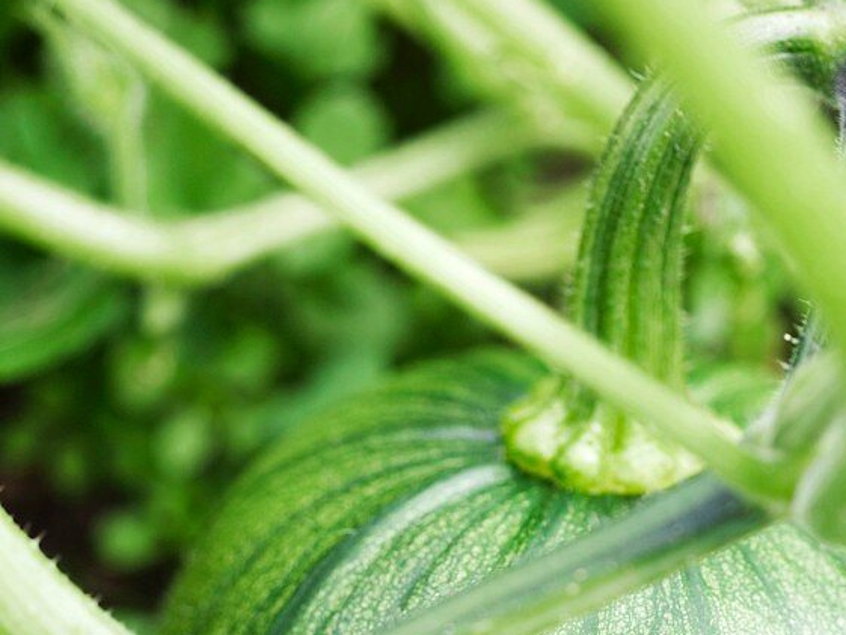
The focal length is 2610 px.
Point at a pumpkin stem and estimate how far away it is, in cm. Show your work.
Pixel: (620, 309)
Edges: (587, 492), (662, 85)
Apparent size = √((662 - 587)² + (492 - 85)²) = 414 px
Real size ≈ 9.6 cm
Distance from the camera = focal length · real size / apparent size = 2610 · 9.6 / 414 = 60.5 cm
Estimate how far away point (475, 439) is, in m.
0.658
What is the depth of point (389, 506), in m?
0.629
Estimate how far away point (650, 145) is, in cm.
58.7
